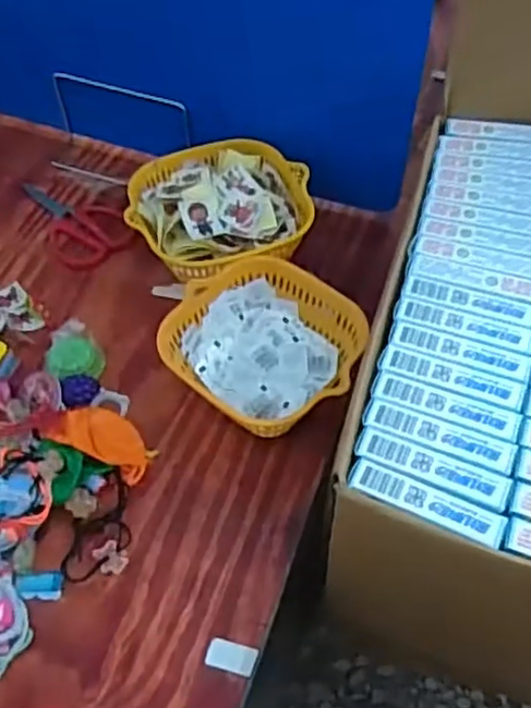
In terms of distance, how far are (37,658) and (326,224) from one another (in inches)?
17.92

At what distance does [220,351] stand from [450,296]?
197 millimetres

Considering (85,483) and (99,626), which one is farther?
(85,483)

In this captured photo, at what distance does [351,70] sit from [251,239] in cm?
57.8

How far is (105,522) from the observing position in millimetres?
492

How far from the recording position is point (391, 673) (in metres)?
1.00

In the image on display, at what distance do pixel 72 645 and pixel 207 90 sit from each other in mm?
838

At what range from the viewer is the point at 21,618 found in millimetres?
450

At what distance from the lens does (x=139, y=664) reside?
0.44m

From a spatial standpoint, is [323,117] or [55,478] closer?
[55,478]

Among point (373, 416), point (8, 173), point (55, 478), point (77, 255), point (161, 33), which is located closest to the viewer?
point (373, 416)

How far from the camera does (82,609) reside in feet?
1.50

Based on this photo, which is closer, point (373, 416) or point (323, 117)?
point (373, 416)

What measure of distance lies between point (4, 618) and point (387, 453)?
0.27m

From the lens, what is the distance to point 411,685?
0.99m

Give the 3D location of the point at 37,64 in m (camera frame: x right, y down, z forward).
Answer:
(-0.296, -0.377, 0.922)

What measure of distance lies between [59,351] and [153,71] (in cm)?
58.7

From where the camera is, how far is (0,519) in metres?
0.47

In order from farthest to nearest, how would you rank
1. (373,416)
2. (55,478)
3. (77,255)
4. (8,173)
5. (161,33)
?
(161,33) > (8,173) > (77,255) > (55,478) > (373,416)

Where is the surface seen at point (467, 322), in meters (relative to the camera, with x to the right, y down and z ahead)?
(0.135, -0.021, 0.450)

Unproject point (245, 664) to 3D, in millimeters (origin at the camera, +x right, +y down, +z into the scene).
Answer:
(-12, 199, 431)

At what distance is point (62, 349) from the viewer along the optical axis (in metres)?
0.57

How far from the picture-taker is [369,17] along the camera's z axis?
1026 millimetres
